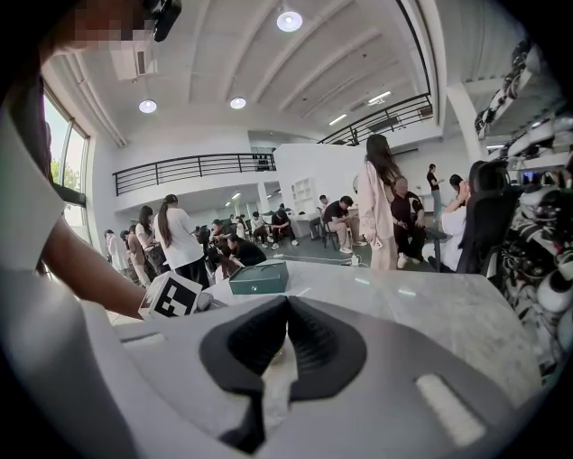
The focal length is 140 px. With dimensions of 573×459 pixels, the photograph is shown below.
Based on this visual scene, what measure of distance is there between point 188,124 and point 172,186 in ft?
9.030

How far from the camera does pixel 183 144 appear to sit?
399.5 centimetres

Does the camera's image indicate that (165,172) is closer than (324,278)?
No

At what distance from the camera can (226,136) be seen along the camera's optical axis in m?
4.825

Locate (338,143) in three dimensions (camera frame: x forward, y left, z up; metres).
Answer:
(4.955, -2.197, 3.624)

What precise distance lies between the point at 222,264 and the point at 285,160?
15.496ft

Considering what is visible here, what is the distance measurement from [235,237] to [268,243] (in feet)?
7.575

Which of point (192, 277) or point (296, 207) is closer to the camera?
point (192, 277)

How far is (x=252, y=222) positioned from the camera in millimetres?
4679

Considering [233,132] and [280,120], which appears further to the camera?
[280,120]

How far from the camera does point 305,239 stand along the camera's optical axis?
430.5 centimetres

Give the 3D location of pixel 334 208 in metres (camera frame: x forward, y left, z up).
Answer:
(2.682, -0.979, 0.434)

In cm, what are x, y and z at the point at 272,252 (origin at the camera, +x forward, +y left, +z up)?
(377.9, 38.0, -64.8)

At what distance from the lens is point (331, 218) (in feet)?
8.852

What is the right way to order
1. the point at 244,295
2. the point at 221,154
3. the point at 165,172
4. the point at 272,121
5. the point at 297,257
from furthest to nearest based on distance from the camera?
the point at 272,121, the point at 221,154, the point at 165,172, the point at 297,257, the point at 244,295

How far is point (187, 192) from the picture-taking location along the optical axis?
13.560 ft

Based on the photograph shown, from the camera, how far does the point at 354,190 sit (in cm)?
332.8

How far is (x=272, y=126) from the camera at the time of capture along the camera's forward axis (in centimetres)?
580.8

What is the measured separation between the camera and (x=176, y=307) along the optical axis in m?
0.145

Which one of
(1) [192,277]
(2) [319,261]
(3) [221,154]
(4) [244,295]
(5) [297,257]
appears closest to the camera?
(4) [244,295]

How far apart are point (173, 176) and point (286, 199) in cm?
442.7

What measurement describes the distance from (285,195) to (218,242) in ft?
11.251

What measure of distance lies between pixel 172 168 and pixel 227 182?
216.7cm
